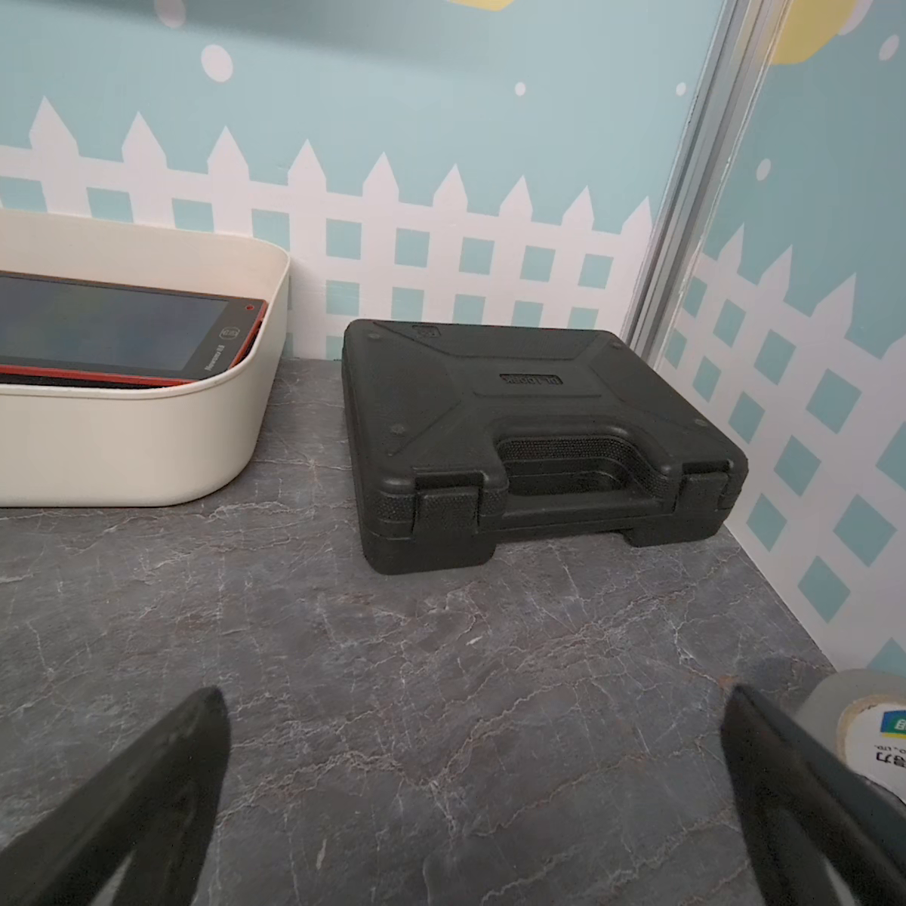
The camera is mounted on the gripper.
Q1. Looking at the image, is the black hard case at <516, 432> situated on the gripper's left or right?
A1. right

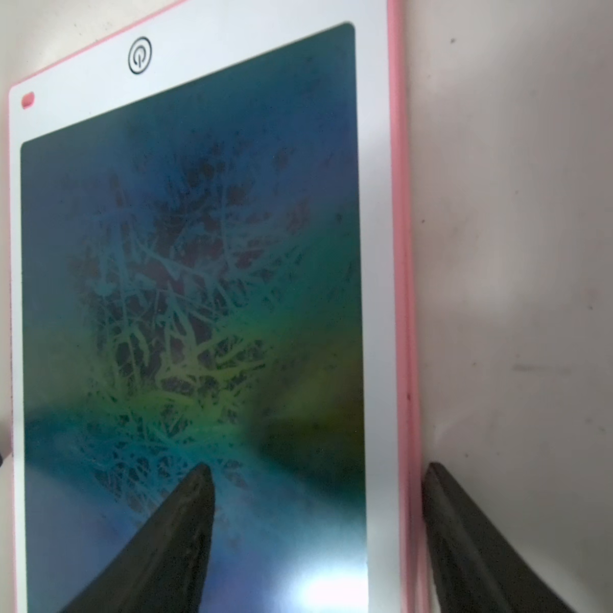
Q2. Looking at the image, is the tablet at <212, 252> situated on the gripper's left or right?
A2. left

